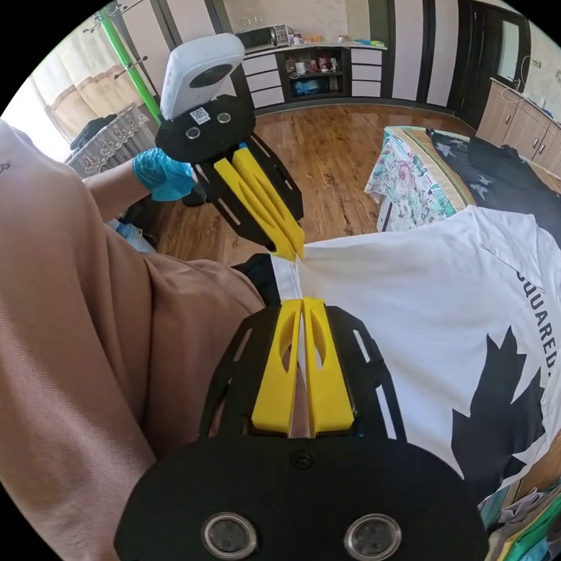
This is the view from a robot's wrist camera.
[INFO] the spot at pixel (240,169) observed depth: 13.5 cm
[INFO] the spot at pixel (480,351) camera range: 18.9 cm
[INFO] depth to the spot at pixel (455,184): 33.9 cm
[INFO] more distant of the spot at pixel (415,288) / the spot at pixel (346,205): the spot at pixel (346,205)
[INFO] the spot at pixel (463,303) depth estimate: 21.5 cm
